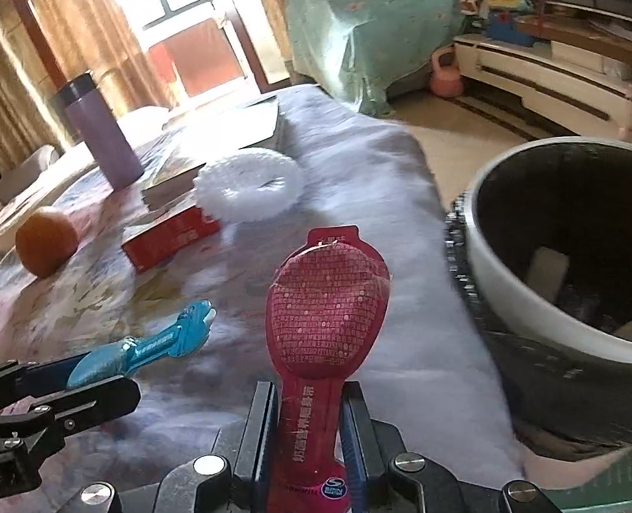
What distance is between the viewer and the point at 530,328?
0.15 metres

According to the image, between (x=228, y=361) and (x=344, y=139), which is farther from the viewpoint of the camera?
(x=344, y=139)

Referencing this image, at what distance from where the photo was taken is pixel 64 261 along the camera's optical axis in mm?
402

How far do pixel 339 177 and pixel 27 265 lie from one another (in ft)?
1.31

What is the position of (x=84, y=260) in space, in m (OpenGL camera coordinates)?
(-0.259, 0.001, -0.367)

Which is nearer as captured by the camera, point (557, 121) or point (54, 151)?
point (557, 121)

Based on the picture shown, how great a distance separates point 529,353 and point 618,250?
187 mm

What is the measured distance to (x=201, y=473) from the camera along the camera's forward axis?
0.07 meters

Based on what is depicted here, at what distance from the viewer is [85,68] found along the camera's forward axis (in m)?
2.72

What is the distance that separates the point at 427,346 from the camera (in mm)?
163

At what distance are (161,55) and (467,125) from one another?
9.651ft

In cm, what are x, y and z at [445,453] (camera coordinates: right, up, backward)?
(5.1, -7.4, -12.4)

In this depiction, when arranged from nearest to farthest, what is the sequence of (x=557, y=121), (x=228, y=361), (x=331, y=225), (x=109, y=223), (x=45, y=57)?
(x=228, y=361) < (x=331, y=225) < (x=109, y=223) < (x=557, y=121) < (x=45, y=57)

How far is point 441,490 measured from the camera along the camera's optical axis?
6.1 cm

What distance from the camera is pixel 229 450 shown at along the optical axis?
0.245ft

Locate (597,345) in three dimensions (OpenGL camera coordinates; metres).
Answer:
(0.115, -0.032, -0.119)

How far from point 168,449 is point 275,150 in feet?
0.91

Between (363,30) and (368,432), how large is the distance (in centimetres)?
179.0

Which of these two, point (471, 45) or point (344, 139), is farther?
point (471, 45)

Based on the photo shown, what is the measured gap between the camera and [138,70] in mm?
2922

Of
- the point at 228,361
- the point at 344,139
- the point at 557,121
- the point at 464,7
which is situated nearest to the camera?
the point at 228,361

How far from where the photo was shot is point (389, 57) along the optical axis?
1.57 metres

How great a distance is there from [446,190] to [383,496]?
3.838ft
